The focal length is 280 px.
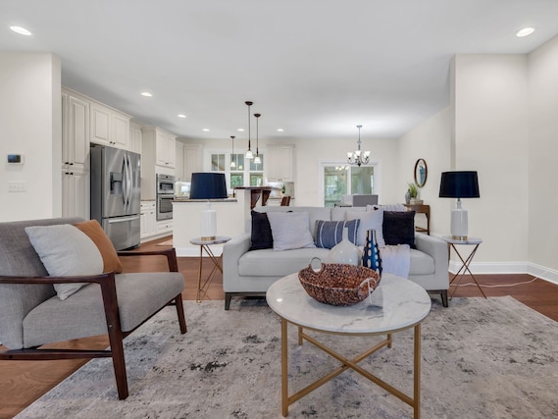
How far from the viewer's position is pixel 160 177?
642cm

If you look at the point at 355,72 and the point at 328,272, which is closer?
the point at 328,272

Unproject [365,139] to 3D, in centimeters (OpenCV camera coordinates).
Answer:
(236, -190, 766)

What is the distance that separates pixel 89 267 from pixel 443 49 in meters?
3.95

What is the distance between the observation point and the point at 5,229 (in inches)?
55.9

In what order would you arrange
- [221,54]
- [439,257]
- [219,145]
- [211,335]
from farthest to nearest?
[219,145] → [221,54] → [439,257] → [211,335]

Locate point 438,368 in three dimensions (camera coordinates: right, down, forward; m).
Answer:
(0.87, 0.87, 1.52)

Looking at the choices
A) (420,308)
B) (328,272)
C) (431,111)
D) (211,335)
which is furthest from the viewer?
(431,111)

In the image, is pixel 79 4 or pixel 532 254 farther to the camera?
pixel 532 254

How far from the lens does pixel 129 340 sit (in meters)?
1.93

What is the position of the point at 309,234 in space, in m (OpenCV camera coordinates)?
(0.30, 0.24, 2.76)

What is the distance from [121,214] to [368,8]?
181 inches

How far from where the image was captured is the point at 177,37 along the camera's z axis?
9.86 ft

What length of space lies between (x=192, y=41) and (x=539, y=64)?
12.7ft

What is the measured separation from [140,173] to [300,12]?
176 inches

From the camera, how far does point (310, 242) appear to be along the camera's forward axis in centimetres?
271

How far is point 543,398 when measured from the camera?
4.18ft

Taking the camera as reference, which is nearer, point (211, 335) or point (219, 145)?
point (211, 335)

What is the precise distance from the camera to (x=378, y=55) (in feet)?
10.9

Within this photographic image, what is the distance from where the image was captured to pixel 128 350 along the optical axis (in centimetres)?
179

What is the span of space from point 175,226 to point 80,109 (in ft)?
7.18

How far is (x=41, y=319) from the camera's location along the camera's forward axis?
132 centimetres

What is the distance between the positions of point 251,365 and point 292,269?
915 millimetres
